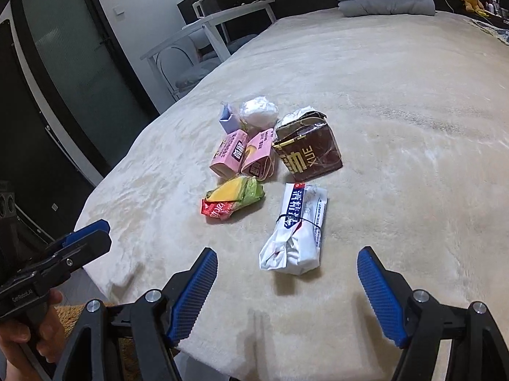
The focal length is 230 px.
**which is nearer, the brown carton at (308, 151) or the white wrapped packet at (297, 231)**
the white wrapped packet

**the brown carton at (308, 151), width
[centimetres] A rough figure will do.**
6 centimetres

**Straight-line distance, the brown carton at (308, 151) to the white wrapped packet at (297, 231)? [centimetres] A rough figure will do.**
9 centimetres

